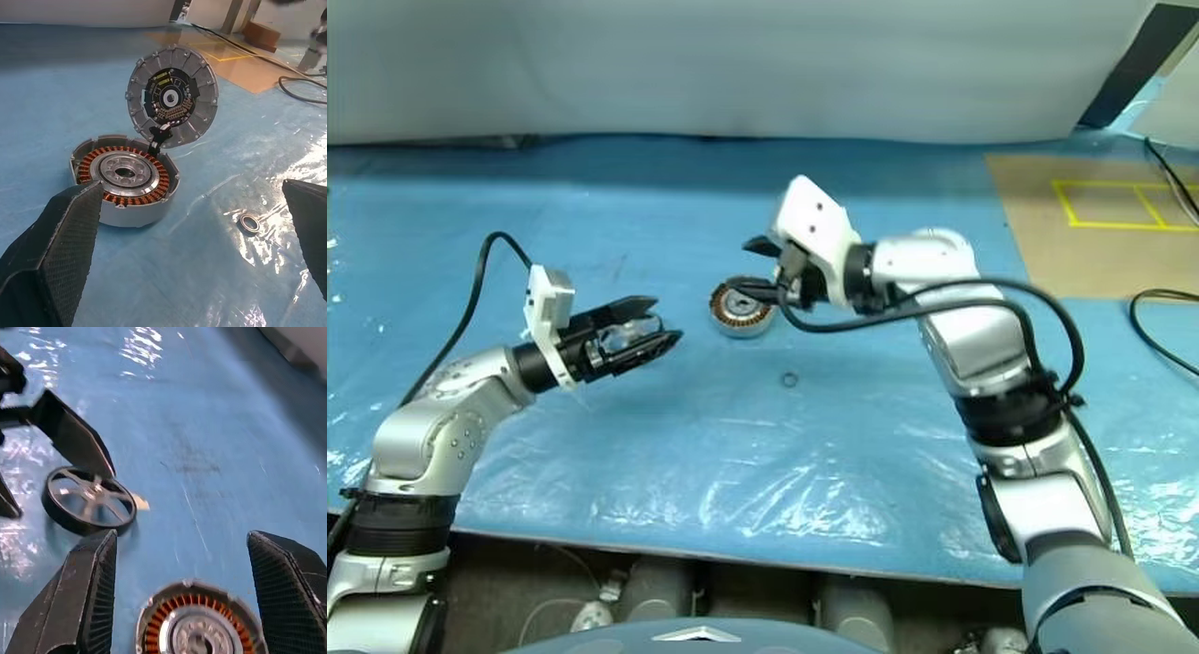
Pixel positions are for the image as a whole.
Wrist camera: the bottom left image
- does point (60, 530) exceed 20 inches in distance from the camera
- No
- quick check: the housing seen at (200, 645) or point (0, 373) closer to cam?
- Point (0, 373)
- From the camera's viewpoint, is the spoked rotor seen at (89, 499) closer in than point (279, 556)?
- No
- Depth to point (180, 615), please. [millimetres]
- Around 237 millimetres
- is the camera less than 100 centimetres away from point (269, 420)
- Yes
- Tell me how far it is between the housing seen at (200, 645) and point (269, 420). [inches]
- Around 16.2 inches
